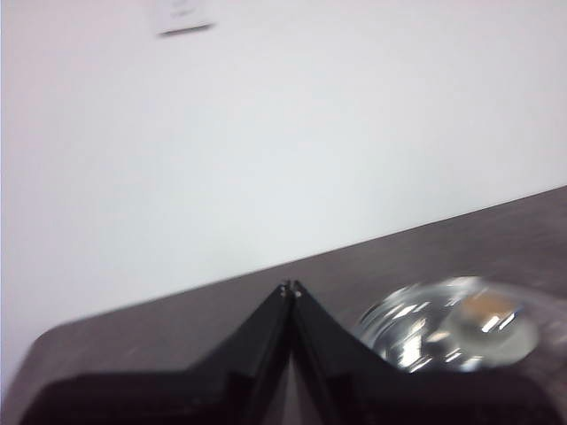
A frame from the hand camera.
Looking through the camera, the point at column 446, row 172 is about 88 cm away.
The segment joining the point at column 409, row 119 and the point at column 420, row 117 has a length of 2 cm.
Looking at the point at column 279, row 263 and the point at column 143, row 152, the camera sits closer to the point at column 143, row 152.
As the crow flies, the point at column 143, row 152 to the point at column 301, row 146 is 30 cm.
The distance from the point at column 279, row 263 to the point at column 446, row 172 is 42 cm.
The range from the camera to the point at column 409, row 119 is 82 cm.
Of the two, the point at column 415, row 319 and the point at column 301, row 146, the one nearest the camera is the point at column 415, row 319.
